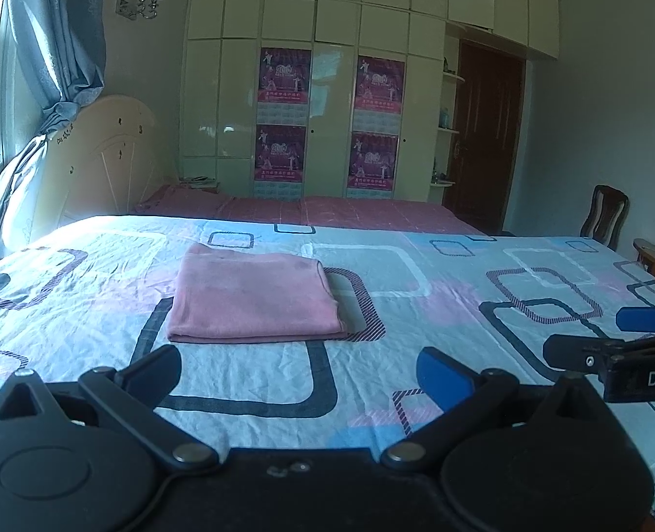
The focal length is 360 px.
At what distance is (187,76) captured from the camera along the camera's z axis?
7.629ft

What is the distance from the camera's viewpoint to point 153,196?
74.99 inches

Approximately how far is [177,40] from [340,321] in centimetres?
255.2

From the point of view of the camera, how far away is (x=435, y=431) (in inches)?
2.68

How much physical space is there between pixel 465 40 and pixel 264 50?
1.919 m

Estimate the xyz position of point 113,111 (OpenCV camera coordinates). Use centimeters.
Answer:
(-92.6, -68.1, 128.4)

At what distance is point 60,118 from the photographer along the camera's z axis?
891mm

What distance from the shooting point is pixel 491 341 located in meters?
0.515

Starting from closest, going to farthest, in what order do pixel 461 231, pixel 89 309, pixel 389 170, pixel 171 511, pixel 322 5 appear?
pixel 171 511 < pixel 89 309 < pixel 461 231 < pixel 322 5 < pixel 389 170

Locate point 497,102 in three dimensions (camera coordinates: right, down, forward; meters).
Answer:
(1.745, -1.627, 3.106)

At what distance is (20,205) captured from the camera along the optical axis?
749 mm

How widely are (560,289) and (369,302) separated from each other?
489mm

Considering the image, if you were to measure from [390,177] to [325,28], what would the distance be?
1302 millimetres

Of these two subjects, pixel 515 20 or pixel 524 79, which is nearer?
pixel 515 20

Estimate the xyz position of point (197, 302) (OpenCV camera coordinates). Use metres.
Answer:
(-0.178, 0.050, 0.478)

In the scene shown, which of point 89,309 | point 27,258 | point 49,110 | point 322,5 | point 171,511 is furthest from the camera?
point 322,5

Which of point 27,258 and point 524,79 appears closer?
point 27,258

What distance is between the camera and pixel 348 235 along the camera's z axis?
36.53 inches

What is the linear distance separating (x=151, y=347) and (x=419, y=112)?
2.796m

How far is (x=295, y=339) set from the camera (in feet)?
1.546

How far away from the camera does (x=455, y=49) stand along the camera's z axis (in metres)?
2.824

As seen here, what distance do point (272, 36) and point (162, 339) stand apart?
102.30 inches

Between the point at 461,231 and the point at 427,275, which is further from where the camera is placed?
the point at 461,231
